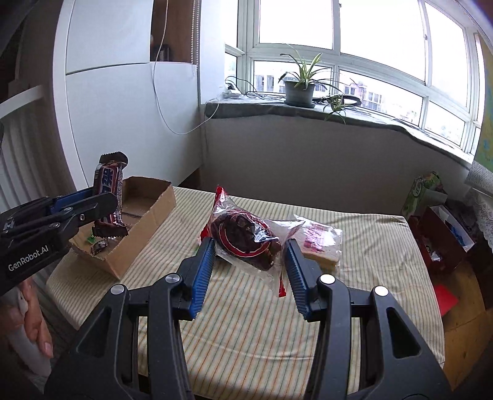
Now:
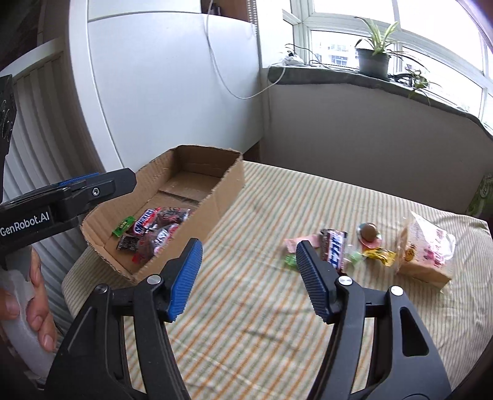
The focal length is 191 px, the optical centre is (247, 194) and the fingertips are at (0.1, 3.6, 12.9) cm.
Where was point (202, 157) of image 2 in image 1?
[144, 185]
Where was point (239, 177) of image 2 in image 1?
[170, 199]
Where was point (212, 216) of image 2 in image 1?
[151, 226]
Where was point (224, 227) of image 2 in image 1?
[160, 233]
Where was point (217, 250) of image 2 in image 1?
[155, 247]
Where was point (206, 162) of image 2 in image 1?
[147, 189]
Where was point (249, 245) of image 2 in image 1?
[176, 243]
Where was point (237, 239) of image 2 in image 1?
[168, 240]
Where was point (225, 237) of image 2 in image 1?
[160, 239]
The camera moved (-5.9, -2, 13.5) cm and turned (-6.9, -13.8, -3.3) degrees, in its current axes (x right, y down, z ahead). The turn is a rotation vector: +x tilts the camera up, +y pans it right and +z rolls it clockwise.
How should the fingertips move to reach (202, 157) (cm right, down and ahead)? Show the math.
Match in image 1: (144, 185)
Lens distortion: too large to triangulate
Estimated depth ≈ 35.7 cm
Right of the camera ≈ -8.8 cm
Down from the camera ≈ -7.2 cm
Offset = (right, down, depth) − fingertips = (-8.8, -7.2, 35.7) − (0.1, 3.6, 12.9) = (-8.9, -10.8, 22.8) cm
Between the fingers? no
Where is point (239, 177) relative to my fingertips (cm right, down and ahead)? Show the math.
Match in image 1: (170, 199)
Lens distortion: too large to triangulate
Estimated depth ≈ 31.2 cm
Right of the camera = (x − centre x) × depth ÷ focal length = (239 − 247) × 31.2 ÷ 191 = -1.3 cm
Down from the camera = (y − centre y) × depth ÷ focal length = (177 − 194) × 31.2 ÷ 191 = -2.8 cm
Offset = (right, down, depth) − fingertips = (-1.3, -2.8, 31.2) − (0.1, 3.6, 12.9) = (-1.4, -6.4, 18.3) cm
Between the fingers? no
